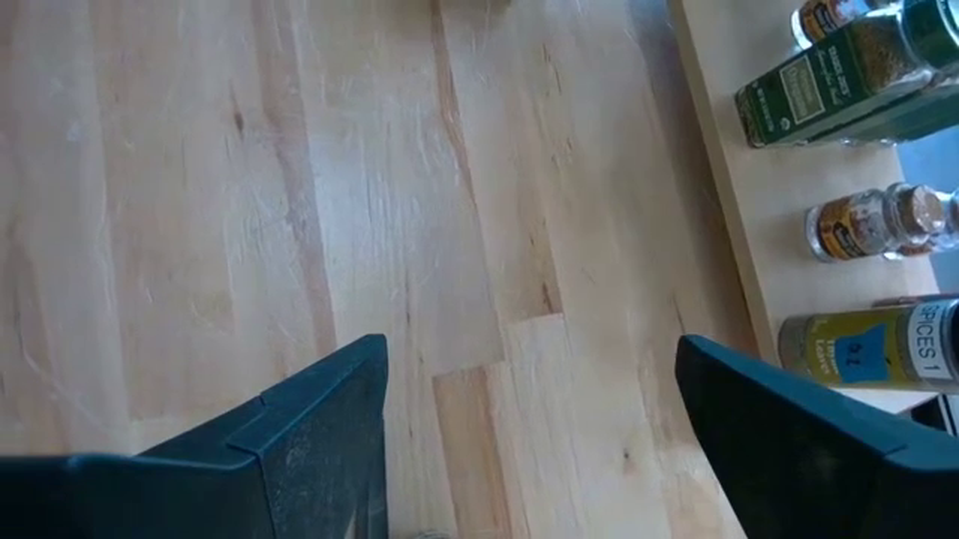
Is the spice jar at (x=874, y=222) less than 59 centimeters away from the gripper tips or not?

Yes

